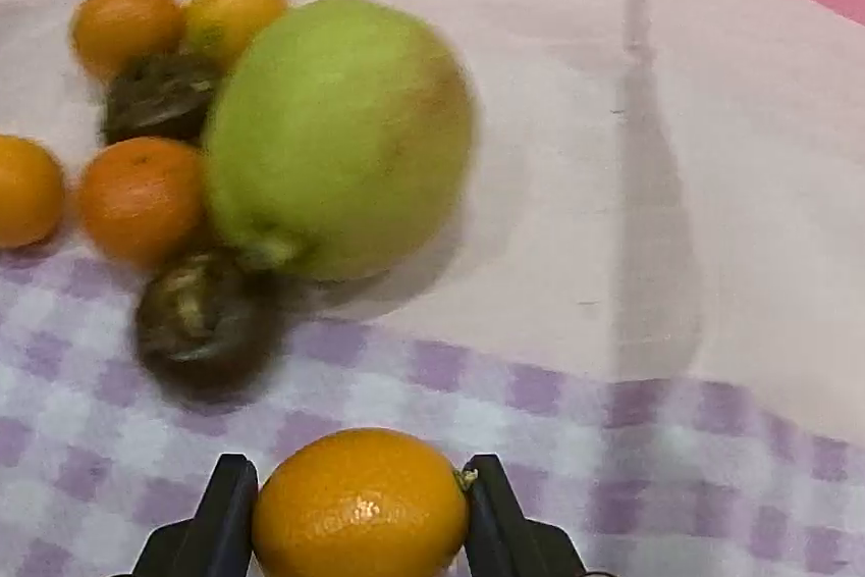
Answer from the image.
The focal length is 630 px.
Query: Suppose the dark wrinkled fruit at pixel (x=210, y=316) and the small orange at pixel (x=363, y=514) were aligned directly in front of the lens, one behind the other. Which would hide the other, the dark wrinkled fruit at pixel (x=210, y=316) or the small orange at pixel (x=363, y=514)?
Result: the small orange
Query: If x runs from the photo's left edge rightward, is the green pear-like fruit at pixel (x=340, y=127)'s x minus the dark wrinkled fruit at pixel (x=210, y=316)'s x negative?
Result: no
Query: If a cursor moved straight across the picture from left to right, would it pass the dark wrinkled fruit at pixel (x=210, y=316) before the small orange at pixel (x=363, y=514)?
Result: yes
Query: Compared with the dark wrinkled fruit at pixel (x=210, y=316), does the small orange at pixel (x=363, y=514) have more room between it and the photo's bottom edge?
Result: no
